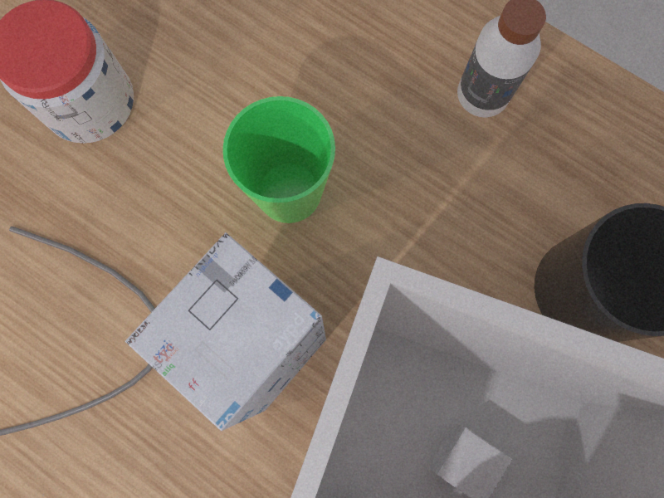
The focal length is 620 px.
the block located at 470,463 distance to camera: 44 cm
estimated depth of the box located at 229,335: 31 cm
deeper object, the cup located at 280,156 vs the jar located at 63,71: The cup
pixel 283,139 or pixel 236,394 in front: Pixel 236,394
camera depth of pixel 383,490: 48 cm
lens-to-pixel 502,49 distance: 45 cm
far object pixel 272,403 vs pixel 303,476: Pixel 272,403
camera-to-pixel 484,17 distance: 56 cm
